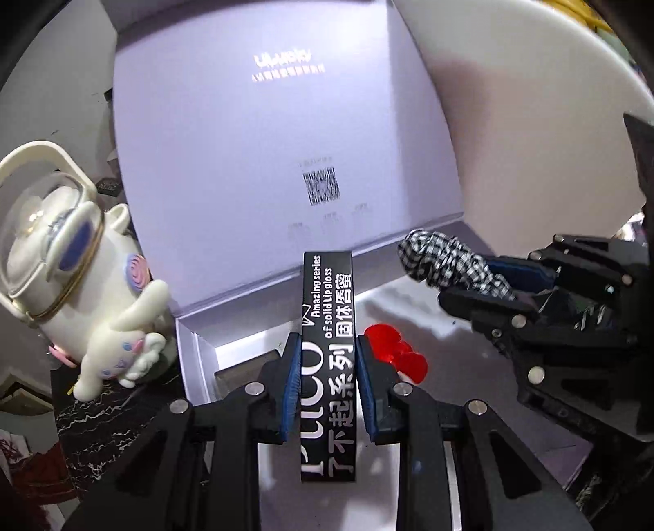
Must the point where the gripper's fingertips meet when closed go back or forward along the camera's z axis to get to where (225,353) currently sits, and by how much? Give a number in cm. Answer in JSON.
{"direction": "forward", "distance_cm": 4.2}

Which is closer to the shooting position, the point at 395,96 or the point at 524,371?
the point at 524,371

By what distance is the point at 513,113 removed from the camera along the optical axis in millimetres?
105

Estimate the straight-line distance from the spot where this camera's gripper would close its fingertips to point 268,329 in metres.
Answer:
0.07

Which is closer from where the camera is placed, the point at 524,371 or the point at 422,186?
the point at 524,371

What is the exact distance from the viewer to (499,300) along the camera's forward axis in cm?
9.9

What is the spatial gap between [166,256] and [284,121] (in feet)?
0.32

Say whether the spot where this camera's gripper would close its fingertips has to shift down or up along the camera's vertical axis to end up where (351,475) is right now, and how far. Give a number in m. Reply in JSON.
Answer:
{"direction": "down", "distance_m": 0.049}

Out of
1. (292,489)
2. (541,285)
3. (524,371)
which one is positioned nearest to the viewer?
(524,371)

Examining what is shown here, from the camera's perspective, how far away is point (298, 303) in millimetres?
165

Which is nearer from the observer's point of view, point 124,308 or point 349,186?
point 124,308

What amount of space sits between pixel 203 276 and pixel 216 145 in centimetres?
7.3

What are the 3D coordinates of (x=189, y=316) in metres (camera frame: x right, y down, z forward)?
(-0.081, 0.024, 0.133)

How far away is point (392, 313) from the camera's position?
0.19 m

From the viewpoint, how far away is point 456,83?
0.405 feet

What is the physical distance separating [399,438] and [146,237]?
15.0cm

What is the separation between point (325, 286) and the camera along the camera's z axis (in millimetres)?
122

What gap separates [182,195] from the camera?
11.3cm

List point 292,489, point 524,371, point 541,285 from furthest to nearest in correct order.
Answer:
point 292,489 > point 541,285 > point 524,371

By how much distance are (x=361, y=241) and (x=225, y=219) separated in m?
0.08

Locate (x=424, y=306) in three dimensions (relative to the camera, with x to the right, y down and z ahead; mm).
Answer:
(81, 25, 195)

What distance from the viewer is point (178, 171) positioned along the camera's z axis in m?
0.11

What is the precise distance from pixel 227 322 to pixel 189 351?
0.03m

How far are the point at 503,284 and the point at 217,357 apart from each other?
195 millimetres

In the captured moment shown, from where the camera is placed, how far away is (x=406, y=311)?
192 mm

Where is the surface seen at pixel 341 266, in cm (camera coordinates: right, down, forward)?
(0.8, -0.5, 12.5)

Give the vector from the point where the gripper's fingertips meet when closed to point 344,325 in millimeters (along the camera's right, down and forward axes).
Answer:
(9, -12, -16)
